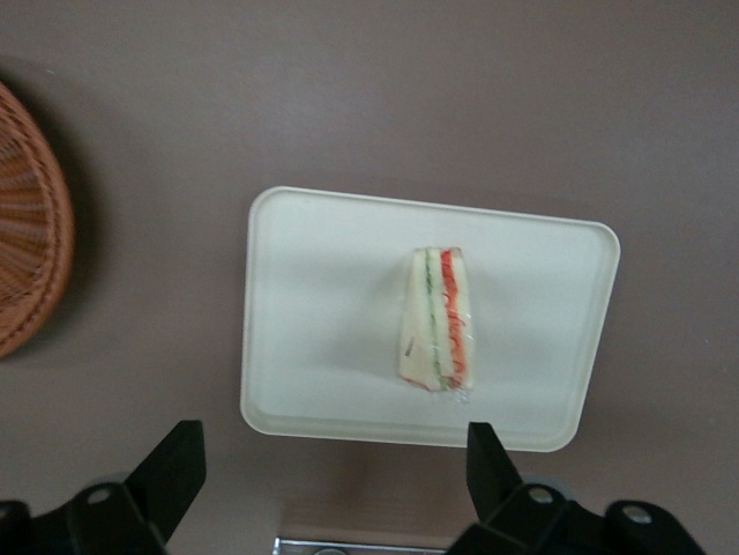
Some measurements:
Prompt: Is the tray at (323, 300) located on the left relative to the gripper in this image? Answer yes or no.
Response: Yes.

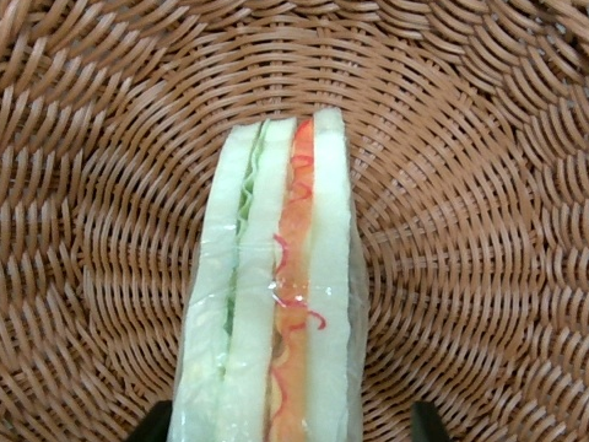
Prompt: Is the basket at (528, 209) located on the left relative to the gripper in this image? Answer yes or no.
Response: No.

